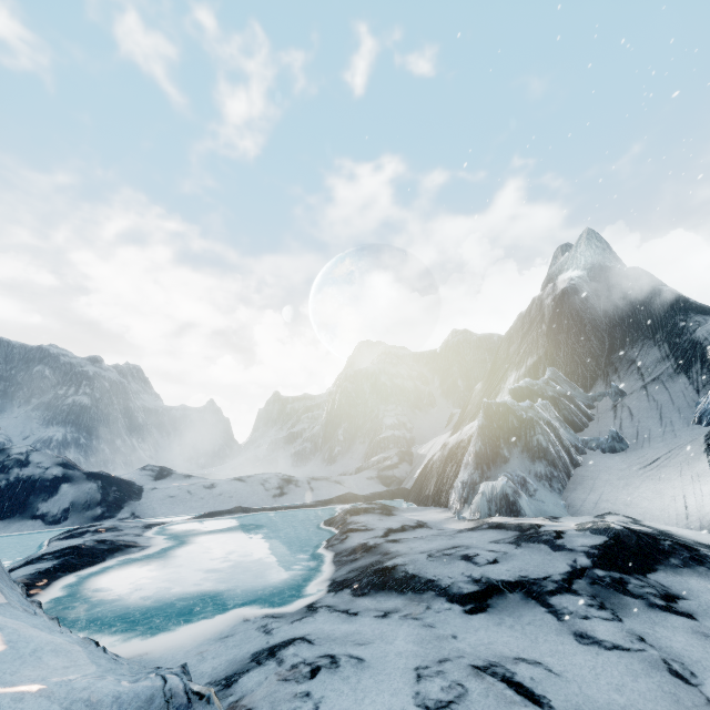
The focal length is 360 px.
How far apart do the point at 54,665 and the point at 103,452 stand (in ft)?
249

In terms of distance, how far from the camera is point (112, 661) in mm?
6062

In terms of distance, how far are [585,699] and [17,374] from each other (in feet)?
317

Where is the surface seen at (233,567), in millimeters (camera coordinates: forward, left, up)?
(15312, 5240, -9164)

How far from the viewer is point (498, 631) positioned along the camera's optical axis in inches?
291

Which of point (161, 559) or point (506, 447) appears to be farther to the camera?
point (506, 447)

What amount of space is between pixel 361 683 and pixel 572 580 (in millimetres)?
6182

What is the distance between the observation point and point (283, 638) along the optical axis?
7680 millimetres

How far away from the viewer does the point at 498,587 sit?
8.94 meters

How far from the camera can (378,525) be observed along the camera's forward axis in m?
19.4

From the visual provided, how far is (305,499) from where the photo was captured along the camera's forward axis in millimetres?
36438

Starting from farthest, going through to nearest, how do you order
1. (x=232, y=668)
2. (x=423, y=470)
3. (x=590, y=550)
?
(x=423, y=470), (x=590, y=550), (x=232, y=668)

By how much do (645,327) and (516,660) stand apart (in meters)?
41.0

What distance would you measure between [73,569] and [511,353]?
43.8m

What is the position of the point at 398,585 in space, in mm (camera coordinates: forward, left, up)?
(10047, -1240, -6515)

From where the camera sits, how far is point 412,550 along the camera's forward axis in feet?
42.8

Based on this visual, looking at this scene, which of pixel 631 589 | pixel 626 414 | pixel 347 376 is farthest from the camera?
pixel 347 376

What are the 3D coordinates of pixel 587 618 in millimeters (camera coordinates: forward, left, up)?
(7457, -4882, -5535)

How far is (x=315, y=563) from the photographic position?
15.0 meters

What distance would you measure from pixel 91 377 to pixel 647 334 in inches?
3709

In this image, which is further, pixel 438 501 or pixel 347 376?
pixel 347 376

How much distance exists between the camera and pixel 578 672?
5.90 meters

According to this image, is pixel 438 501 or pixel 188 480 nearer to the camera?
pixel 438 501
